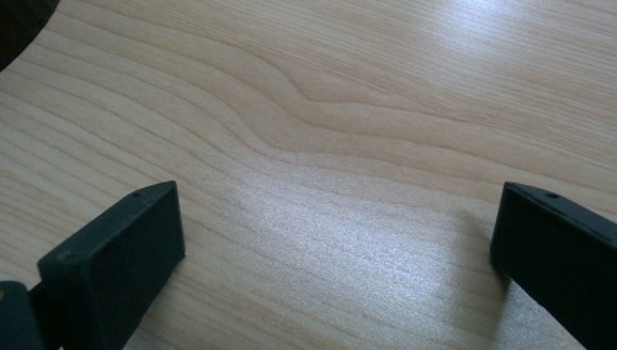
Query: Could you estimate how far the spot at pixel [344, 89] is from the camera? [centimeters] Number only.
Result: 12.4
Query: Tell me the distance between the camera and the spot at pixel [478, 289]. [centimeters] Number only.
Result: 9.2
Query: Is it the case that the spot at pixel [544, 323] is closer to the camera than the spot at pixel [122, 251]?
Result: No
Query: I want to know how far the spot at pixel [344, 115] is from the camera. [centimeters] Number only.
Result: 11.8
